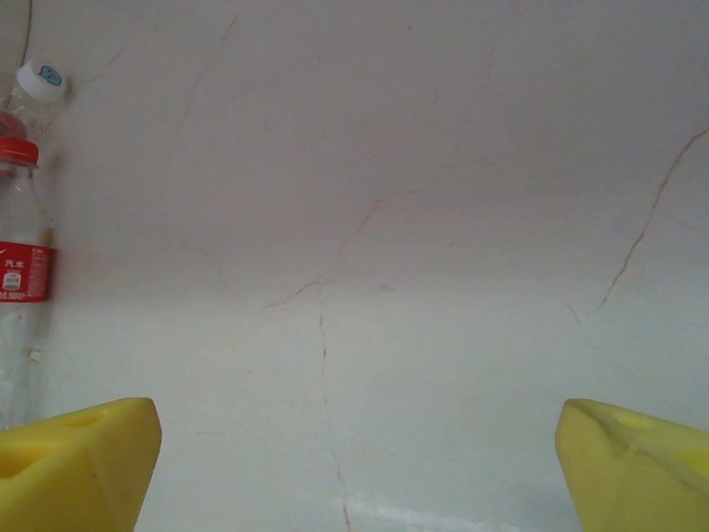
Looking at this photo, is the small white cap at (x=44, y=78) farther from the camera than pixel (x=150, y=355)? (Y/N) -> Y
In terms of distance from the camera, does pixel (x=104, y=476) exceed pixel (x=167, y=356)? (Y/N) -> N
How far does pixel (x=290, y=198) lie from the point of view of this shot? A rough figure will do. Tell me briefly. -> 23 cm from the camera.
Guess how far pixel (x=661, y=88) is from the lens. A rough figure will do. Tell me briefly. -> Estimated at 15 cm.
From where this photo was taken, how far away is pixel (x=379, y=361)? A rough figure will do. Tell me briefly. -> 20 cm.
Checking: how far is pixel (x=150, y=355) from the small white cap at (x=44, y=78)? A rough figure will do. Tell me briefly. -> About 25 cm.
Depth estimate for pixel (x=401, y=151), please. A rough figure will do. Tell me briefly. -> Depth: 20 cm.
